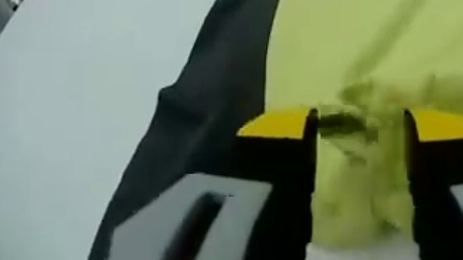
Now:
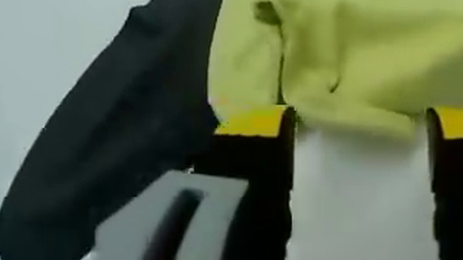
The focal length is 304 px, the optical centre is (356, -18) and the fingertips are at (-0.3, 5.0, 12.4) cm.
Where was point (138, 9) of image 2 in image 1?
[168, 90]
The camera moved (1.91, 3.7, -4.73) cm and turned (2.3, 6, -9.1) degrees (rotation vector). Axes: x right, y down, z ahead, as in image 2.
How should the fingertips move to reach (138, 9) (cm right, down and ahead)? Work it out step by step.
In image 1: (168, 90)
Lens distortion: too large to triangulate
Estimated depth ≈ 20.8 cm
Right of the camera ≈ -18.5 cm
Down from the camera ≈ 2.3 cm
From the fingertips = (right, down, depth) - fingertips = (-18.5, 2.3, 20.8) - (-0.3, 5.0, 12.4) = (-18.2, -2.7, 8.4) cm
Would closing now pinch that exact spot? no
